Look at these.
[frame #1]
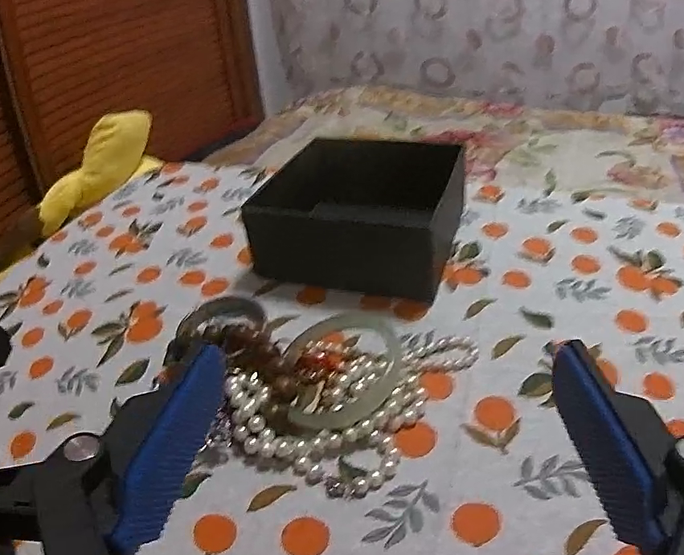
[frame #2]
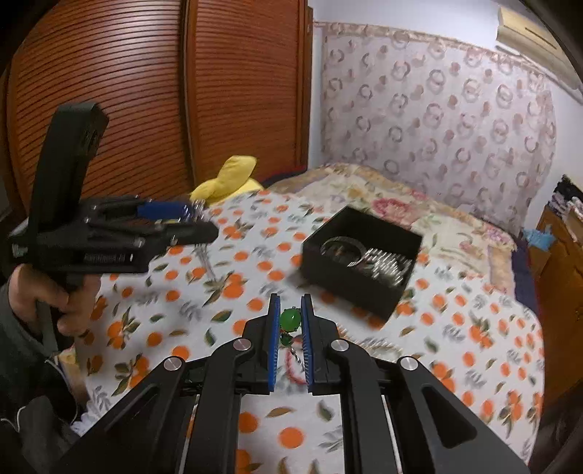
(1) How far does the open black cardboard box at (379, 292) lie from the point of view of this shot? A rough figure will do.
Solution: The camera is 0.22 meters from the open black cardboard box at (379, 292).
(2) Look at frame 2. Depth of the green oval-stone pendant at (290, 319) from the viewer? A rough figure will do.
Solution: That's 0.12 meters.
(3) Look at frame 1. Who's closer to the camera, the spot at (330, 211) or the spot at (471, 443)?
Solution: The spot at (471, 443) is nearer the lens.
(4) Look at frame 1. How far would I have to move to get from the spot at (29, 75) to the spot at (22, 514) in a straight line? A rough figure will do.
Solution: Looks like 0.96 meters.
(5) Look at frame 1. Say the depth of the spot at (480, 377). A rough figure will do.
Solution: Looks like 0.25 meters.
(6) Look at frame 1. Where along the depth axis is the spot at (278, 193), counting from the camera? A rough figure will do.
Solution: Somewhere near 0.36 meters.
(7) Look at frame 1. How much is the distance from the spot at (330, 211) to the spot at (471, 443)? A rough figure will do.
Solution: approx 0.24 meters
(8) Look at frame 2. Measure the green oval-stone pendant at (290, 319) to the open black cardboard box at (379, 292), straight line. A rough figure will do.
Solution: 0.14 meters
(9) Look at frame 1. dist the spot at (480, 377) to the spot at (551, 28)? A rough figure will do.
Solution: My estimate is 1.99 meters.
